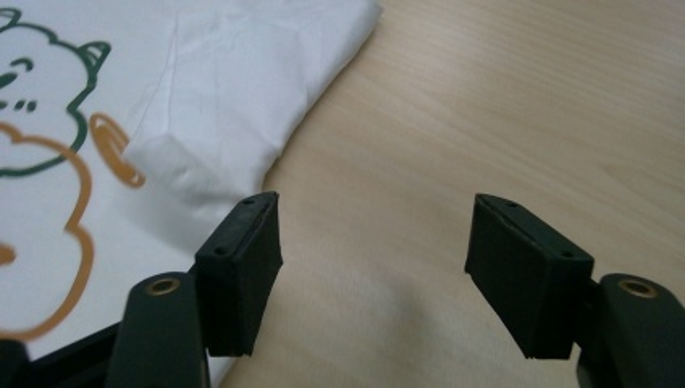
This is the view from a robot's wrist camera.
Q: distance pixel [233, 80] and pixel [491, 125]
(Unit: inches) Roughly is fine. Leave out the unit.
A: 5
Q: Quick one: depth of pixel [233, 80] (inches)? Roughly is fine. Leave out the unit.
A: 6
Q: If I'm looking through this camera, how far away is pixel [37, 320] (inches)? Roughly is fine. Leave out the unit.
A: 4
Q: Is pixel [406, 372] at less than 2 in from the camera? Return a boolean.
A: False
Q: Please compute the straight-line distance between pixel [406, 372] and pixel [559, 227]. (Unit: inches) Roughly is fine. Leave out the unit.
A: 4
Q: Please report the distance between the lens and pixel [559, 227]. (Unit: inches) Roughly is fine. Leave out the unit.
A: 6
